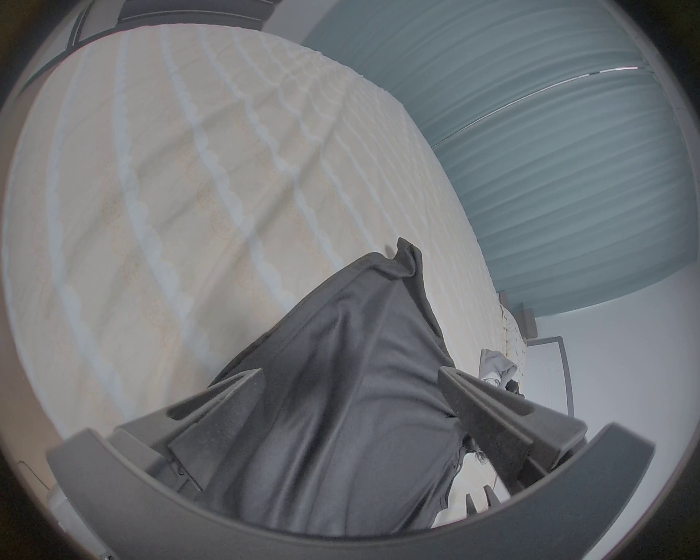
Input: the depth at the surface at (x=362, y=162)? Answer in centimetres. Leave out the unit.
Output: 30.4
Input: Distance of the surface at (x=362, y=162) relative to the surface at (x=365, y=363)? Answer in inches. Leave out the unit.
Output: 12.6
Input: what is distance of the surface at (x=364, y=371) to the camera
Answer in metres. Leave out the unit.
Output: 0.181
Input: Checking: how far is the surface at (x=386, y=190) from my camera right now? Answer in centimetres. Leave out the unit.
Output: 33.6
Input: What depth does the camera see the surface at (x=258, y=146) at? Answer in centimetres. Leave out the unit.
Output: 16.9
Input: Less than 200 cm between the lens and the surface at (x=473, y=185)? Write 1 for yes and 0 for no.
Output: 1
